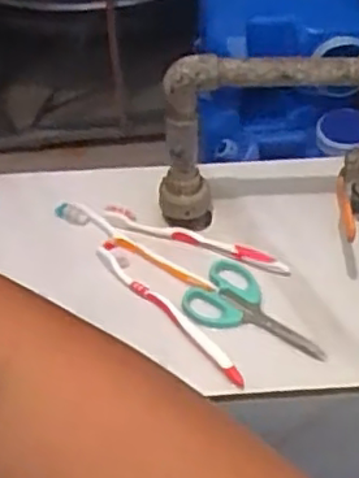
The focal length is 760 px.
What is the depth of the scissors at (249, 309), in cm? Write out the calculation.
Edge pixels: (182, 309), (324, 352)
Physical span parallel to the image plane ~ 12.1 cm
Span in pixels = sqrt((324 - 182)**2 + (352 - 309)**2) = 148 px
Distance from the camera = focal length * physical span / span in pixels = 760 * 12.1 / 148 = 62.1 cm
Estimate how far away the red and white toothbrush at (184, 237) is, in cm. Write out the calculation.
Edge pixels: (102, 212), (289, 268)
Physical span parallel to the image plane ~ 17.3 cm
Span in pixels = sqrt((289 - 102)**2 + (268 - 212)**2) = 195 px
Distance from the camera = focal length * physical span / span in pixels = 760 * 17.3 / 195 = 67.4 cm
